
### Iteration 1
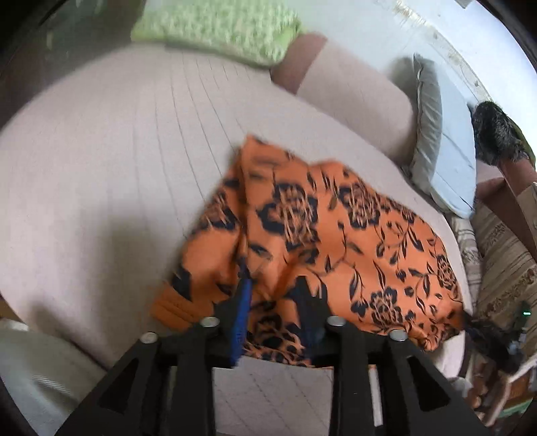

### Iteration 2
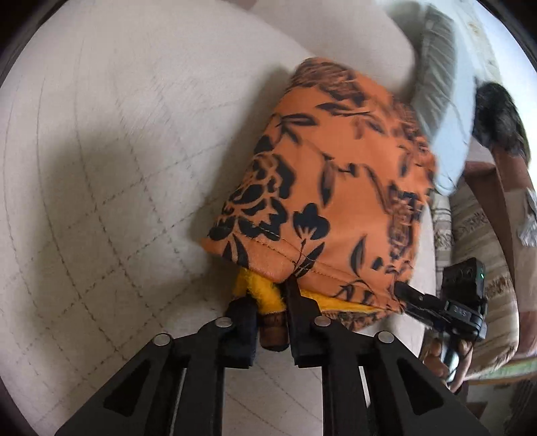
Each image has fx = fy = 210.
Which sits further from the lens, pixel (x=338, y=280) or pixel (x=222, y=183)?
pixel (x=222, y=183)
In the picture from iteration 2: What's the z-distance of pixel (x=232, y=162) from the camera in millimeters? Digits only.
196
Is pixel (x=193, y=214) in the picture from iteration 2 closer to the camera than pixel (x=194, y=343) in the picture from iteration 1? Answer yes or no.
No
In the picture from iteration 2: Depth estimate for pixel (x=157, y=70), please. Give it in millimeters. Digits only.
157
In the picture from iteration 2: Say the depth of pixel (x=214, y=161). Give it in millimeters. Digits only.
186
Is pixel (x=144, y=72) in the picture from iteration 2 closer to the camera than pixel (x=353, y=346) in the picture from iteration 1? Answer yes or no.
No
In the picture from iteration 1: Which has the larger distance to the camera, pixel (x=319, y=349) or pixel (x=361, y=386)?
pixel (x=319, y=349)
